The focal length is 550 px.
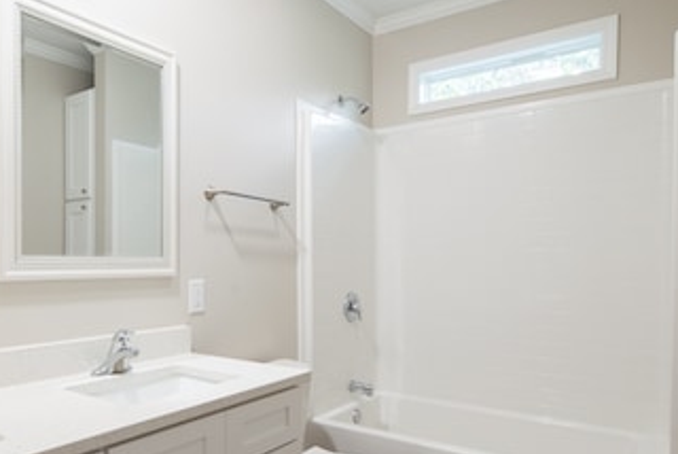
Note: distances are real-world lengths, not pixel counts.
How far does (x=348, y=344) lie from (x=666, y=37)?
2049mm

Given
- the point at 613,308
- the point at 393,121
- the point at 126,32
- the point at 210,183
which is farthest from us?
the point at 393,121

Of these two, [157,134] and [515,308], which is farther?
[515,308]

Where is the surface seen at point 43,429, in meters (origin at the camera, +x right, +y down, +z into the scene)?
(-0.61, 0.41, 1.01)

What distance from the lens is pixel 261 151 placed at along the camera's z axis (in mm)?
2419

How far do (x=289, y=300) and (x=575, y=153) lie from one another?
1.59 meters

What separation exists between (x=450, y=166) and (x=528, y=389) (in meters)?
1.25

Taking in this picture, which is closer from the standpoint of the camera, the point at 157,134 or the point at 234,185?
the point at 157,134

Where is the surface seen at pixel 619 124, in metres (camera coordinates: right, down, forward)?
(1.28, -0.47, 2.90)

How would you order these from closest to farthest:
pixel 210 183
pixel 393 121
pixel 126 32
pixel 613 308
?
pixel 126 32
pixel 210 183
pixel 613 308
pixel 393 121

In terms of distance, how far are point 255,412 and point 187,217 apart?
2.74 feet

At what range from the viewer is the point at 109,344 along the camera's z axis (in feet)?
5.38

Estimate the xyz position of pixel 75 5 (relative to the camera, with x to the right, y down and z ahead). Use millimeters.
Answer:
(-816, -675, 1620)

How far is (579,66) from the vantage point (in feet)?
9.98

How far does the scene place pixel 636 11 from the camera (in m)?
2.91

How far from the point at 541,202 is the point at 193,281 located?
1.89 meters

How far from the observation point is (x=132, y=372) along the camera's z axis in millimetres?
1626

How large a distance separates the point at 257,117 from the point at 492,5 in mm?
1550

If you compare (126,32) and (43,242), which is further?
(126,32)

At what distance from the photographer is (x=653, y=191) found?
9.27 ft

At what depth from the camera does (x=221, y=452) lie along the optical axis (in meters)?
1.35

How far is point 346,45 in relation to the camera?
3.18 metres

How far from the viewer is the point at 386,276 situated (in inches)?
132
